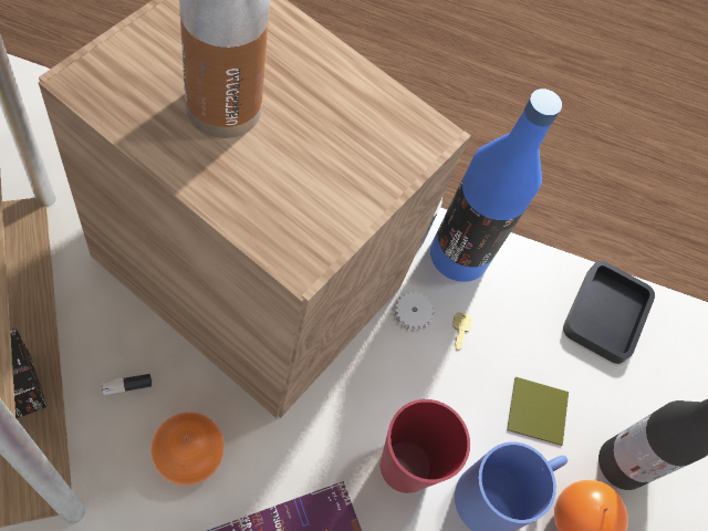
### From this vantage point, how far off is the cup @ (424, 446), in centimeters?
Maybe 87.1 centimetres.

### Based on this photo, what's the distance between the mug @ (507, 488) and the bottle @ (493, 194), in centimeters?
32.0 centimetres or so.

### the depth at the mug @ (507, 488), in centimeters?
Roughly 87.1 centimetres.

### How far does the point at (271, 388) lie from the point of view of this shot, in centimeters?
It's about 80.9 centimetres away.

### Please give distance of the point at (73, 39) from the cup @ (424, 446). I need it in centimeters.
approx 166.4 centimetres

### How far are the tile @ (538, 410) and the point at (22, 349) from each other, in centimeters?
It comes to 55.8 centimetres.

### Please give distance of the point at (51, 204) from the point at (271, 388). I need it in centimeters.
Around 36.3 centimetres, point to point.

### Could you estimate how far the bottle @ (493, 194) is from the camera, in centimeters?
Approximately 81.8 centimetres.

